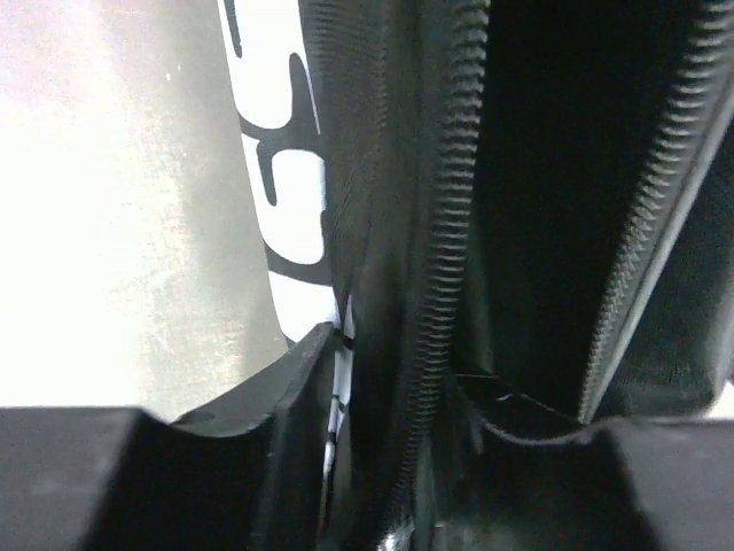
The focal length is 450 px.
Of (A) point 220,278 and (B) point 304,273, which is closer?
(B) point 304,273

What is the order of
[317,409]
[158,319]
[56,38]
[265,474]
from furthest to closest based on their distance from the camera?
[158,319]
[56,38]
[317,409]
[265,474]

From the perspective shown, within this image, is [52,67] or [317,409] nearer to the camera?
[317,409]

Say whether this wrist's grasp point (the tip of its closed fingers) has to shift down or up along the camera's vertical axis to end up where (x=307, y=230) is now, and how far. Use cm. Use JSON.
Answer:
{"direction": "up", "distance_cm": 3.7}

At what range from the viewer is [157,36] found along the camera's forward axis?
0.170 meters

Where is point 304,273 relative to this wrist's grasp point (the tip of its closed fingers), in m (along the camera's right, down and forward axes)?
(-0.028, -0.020, 0.026)

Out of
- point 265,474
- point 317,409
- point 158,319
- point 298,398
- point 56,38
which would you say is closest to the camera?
point 265,474

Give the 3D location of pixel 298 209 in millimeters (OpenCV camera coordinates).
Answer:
(-28, -25, 171)

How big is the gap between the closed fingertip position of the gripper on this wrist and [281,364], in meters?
0.049

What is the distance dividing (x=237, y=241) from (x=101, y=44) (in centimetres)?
8.9

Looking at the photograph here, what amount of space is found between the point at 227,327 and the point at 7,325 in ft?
0.287

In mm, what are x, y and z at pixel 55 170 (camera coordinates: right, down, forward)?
(-124, -41, 173)

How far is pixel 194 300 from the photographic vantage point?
0.201 meters

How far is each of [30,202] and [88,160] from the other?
28mm

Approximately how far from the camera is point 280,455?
0.075 meters

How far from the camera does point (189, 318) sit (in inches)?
7.97

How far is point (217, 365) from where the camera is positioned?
0.695ft

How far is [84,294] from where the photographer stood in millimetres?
188

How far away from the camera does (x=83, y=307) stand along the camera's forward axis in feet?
0.621

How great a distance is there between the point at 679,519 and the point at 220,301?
7.73 inches

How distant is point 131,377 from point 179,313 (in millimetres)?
37

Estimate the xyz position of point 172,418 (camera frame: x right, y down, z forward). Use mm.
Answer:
(-96, 68, 213)

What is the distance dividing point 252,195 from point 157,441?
0.167 meters

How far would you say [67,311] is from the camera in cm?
18.8

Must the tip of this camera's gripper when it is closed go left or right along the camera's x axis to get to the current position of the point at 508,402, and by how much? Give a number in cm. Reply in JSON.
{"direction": "right", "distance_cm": 2.4}

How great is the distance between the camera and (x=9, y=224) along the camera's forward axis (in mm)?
174
